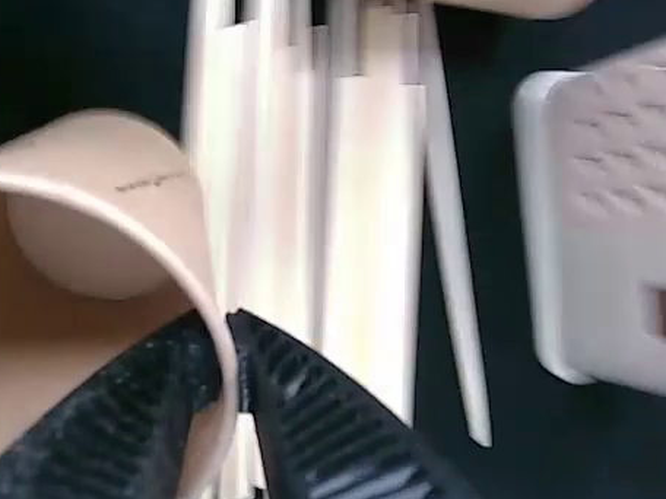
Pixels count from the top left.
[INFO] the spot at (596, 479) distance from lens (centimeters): 32.7
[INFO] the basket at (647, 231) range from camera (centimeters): 26.1
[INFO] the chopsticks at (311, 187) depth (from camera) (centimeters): 26.1
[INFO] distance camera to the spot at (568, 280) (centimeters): 30.3
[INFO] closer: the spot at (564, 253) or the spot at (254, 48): spot at (254, 48)
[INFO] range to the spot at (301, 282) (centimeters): 26.0
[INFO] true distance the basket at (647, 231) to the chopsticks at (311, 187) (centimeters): 12.7
